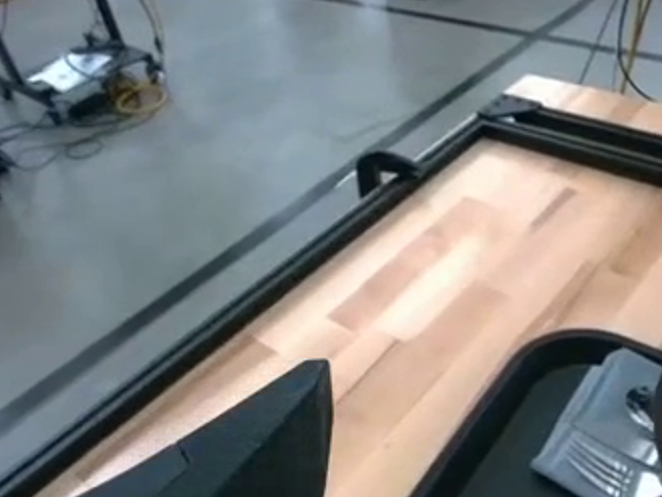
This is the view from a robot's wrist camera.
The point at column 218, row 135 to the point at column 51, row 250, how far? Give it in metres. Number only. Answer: 0.90
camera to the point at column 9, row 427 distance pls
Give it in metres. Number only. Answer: 1.90
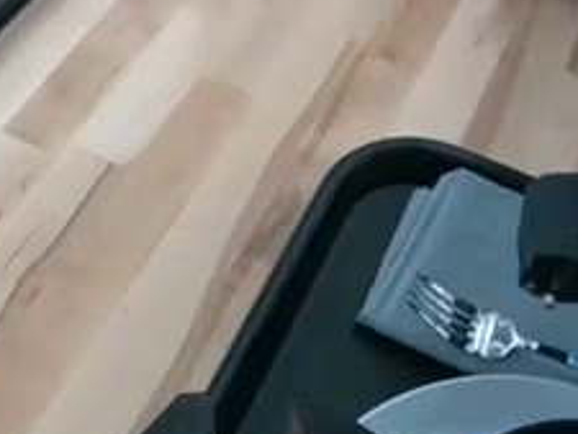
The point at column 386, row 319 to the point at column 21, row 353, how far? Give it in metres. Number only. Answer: 0.20
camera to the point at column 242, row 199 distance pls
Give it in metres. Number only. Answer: 0.52
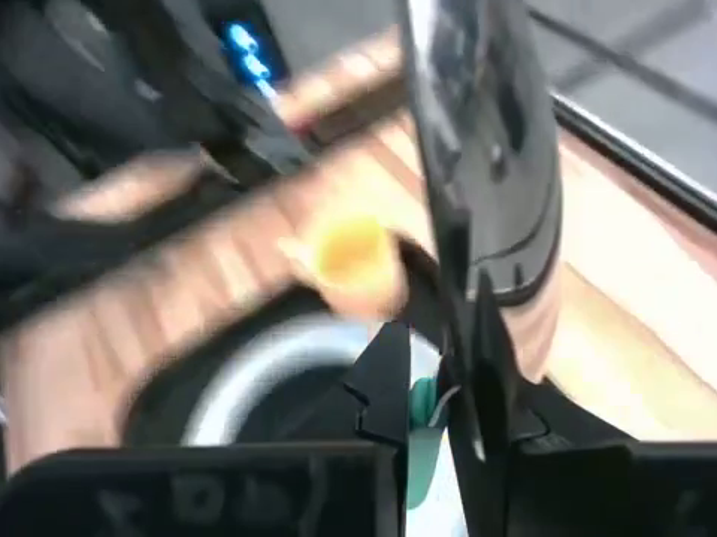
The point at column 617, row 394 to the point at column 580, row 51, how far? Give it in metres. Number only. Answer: 2.12
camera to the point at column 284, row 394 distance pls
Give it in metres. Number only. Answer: 0.47
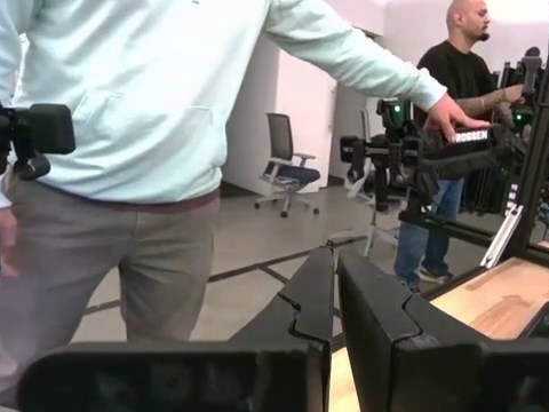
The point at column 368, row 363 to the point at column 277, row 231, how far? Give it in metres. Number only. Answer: 3.31
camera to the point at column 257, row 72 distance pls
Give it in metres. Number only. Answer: 4.31
